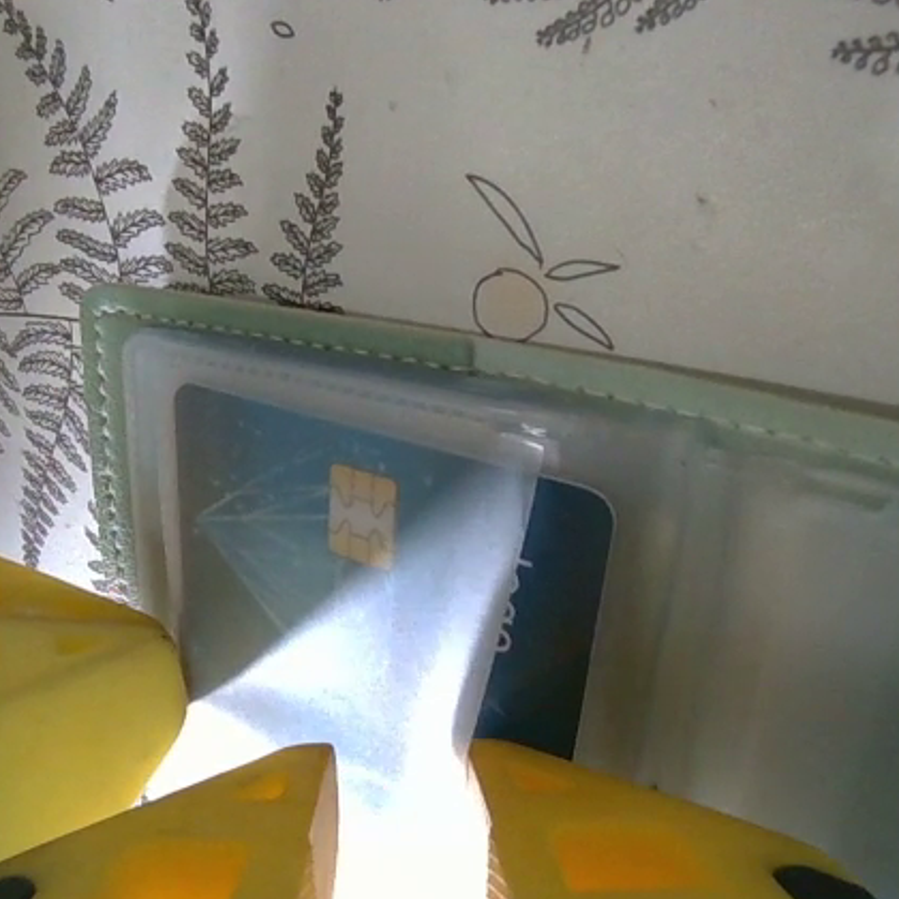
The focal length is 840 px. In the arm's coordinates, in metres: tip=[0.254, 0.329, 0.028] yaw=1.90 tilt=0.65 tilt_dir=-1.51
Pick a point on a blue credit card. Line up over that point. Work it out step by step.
Blue credit card: pixel (294, 501)
Going straight down, the gripper lands at: (428, 756)
Error right in the picture: about -0.019 m
Error up in the picture: about 0.028 m
Picture right, in the arm's axes = (cos(yaw), sin(yaw)) = (cos(1.90), sin(1.90)) = (-0.323, 0.946)
Picture up, in the arm's axes = (-sin(yaw), cos(yaw)) = (-0.946, -0.323)
Move = error right * picture right + error up * picture up = -0.019 * (-0.323, 0.946) + 0.028 * (-0.946, -0.323) = (-0.020, -0.027) m
Target = tip + move = (0.254, 0.329) + (-0.020, -0.027) = (0.234, 0.302) m
Length of the move = sqrt((-0.020)^2 + (-0.027)^2) = 0.034 m
Lined up already (within 0.02 m)? 0.034 >= 0.02, so no
